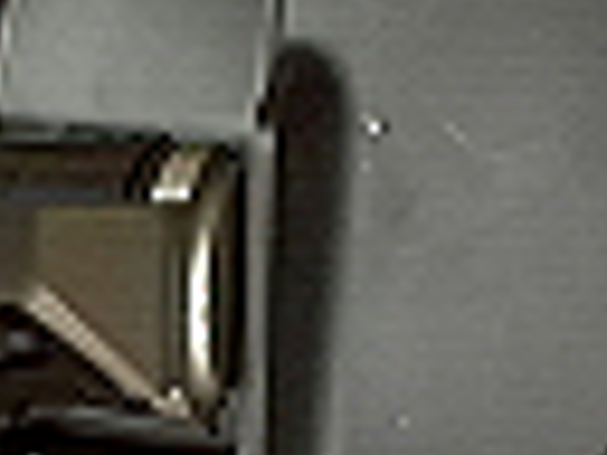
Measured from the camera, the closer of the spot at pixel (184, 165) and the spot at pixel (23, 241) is the spot at pixel (23, 241).
